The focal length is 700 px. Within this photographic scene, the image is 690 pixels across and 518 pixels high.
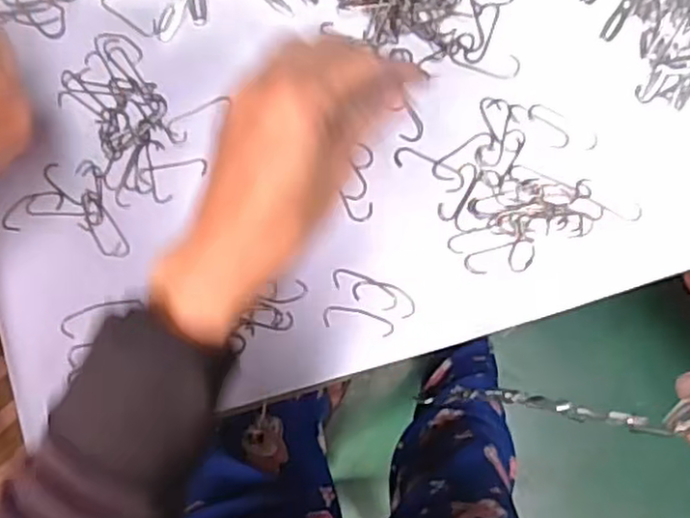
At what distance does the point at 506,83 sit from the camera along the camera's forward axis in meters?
0.446

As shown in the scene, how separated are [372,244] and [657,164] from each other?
18.5 cm

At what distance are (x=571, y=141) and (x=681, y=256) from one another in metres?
0.096

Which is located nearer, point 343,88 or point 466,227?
point 343,88

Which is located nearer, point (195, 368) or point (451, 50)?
point (195, 368)

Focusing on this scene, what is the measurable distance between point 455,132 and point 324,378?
171 millimetres

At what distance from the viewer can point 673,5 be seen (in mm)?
447

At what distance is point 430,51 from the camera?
0.448 m

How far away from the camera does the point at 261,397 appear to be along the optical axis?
404 millimetres

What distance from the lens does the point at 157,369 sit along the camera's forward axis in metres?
0.292

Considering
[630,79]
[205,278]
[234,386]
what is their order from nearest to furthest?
[205,278] → [234,386] → [630,79]

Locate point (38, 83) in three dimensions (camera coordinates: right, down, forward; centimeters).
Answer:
(-19.0, -10.8, 43.5)

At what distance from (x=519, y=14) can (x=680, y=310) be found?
909 mm

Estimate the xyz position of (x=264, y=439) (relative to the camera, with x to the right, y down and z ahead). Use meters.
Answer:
(-0.066, 0.148, 0.576)

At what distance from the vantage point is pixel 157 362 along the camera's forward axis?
29.2cm

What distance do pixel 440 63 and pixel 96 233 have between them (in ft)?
0.779

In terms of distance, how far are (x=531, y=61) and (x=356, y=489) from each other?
0.841 meters

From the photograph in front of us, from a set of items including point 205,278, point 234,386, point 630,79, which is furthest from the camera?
point 630,79

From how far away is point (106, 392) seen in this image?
0.294 meters

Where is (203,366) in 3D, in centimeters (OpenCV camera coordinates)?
(-5.9, 4.5, 29.3)

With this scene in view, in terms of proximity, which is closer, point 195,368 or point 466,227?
point 195,368

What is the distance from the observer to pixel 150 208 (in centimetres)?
42.6

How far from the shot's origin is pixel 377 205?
431 mm
